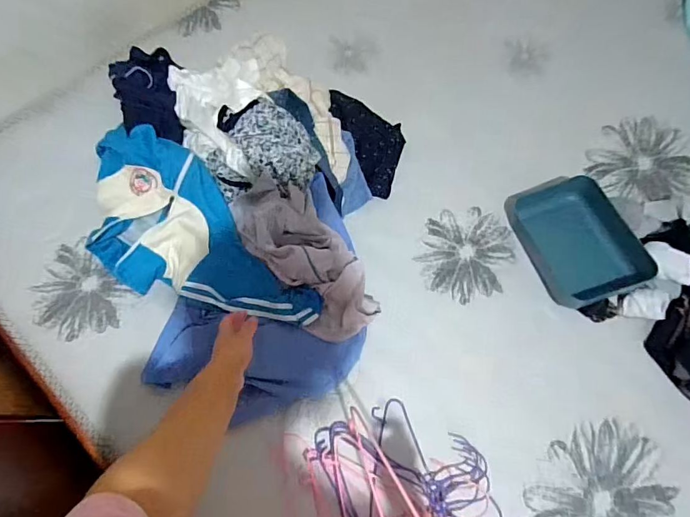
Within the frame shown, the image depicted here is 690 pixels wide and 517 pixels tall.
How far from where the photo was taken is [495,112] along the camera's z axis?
113.1cm

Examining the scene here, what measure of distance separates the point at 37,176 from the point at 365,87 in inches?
31.35

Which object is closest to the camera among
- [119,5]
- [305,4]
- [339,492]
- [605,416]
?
[339,492]

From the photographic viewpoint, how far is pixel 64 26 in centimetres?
90.9

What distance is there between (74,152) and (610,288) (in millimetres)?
1204

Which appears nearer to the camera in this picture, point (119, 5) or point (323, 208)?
point (323, 208)

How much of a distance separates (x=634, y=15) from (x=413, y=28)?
575 millimetres

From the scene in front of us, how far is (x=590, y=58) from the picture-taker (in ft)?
3.87

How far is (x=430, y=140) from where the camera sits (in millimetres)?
1053

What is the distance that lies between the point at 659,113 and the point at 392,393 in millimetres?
945

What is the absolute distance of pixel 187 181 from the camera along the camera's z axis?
0.83 meters

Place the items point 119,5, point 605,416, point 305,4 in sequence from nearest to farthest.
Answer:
point 605,416
point 119,5
point 305,4

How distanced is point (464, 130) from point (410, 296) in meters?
0.45

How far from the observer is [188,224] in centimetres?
82.4

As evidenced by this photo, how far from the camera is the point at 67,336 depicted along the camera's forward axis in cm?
79.6

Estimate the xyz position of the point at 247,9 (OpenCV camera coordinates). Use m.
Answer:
(-0.243, -0.616, 1.064)

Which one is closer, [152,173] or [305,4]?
[152,173]

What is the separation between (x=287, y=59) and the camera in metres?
1.03

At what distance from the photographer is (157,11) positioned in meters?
1.04

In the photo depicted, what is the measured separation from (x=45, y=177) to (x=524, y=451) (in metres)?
1.17

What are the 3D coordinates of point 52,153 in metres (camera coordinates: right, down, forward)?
(-0.682, -0.246, 0.967)

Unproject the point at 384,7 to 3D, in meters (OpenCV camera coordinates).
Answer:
(0.098, -0.654, 1.156)

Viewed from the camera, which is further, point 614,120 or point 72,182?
point 614,120
